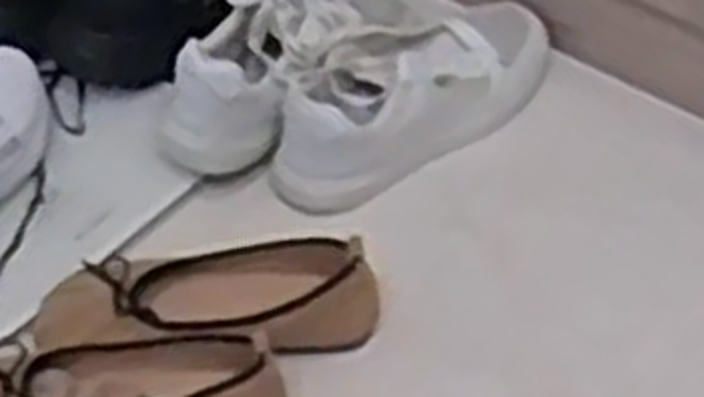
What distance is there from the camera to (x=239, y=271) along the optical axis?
3.464ft

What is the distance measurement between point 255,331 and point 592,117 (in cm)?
37.2

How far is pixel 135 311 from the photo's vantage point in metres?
1.04

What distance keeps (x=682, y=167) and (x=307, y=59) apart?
0.31 m

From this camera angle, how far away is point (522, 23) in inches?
49.14

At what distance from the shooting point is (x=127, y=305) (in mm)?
1047

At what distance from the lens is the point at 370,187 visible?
1.15 m

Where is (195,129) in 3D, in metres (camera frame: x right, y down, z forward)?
(-0.120, -0.053, 1.162)

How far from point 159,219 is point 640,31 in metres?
0.41

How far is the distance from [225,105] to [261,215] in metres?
0.10

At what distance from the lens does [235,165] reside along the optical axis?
1.16 meters

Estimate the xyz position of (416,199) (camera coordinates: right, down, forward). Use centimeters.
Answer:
(4.8, 0.1, 114.6)

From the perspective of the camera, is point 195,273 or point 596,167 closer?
point 195,273

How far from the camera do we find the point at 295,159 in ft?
3.77

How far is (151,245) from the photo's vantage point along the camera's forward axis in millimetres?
1159

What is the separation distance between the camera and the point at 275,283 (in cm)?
104.0

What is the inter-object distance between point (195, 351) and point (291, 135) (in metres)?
0.21

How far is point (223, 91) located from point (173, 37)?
0.12 m

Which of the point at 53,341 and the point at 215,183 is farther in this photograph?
the point at 215,183

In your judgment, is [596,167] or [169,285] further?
[596,167]

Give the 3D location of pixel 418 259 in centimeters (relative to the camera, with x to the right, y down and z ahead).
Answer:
(4.8, 4.5, 111.7)
